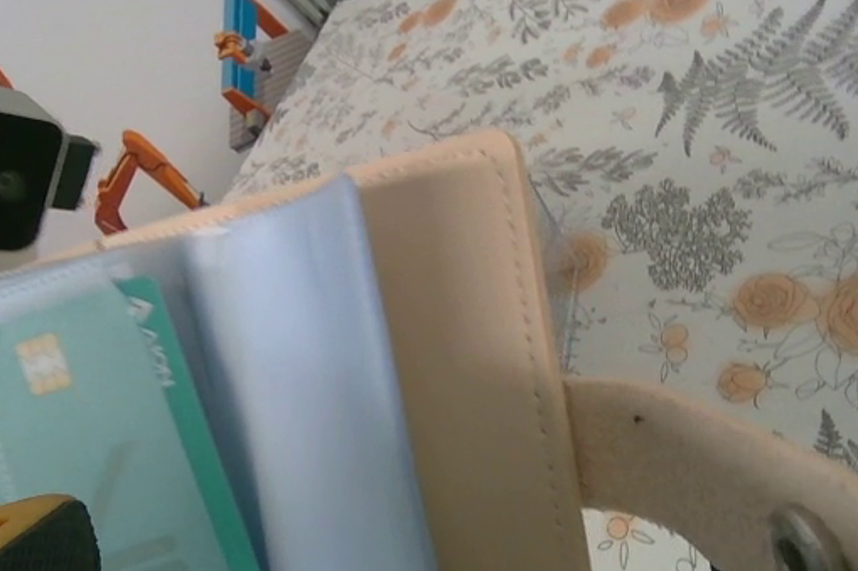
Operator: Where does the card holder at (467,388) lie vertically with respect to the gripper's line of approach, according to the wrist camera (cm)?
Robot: Up 0.2cm
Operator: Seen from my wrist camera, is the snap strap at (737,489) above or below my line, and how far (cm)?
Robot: Up 1.6cm
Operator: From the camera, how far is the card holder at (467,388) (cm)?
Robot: 12.0cm
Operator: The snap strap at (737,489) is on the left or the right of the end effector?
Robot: Right
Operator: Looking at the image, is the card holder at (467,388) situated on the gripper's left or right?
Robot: Right
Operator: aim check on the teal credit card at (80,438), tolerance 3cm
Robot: Nope
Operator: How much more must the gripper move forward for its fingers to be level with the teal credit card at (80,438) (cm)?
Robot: 3.2cm
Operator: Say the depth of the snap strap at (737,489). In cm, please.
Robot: 7.7cm
